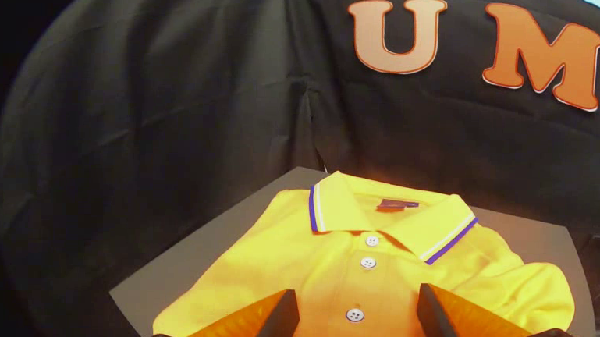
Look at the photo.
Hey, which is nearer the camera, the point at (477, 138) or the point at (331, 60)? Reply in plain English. For the point at (477, 138) versus the point at (331, 60), closer to the camera is the point at (477, 138).
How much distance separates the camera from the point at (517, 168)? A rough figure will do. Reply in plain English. Measured from the camera, the point at (517, 168) is 571 mm away.
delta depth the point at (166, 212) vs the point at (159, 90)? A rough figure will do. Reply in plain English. The depth offset of the point at (166, 212) relative to the point at (159, 90) is 81 mm.
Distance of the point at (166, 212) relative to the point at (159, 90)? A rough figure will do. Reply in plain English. The actual distance between the point at (159, 90) and the point at (166, 212) is close to 362 mm.
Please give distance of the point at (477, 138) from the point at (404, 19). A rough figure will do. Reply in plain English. The distance from the point at (477, 138) to the point at (404, 19) is 510 mm.
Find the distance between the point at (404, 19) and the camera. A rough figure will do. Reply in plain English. The z-distance from the camera to the point at (404, 19) is 618 mm.
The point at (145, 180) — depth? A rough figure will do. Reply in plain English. In this image, the depth of the point at (145, 180) is roughly 551 mm.
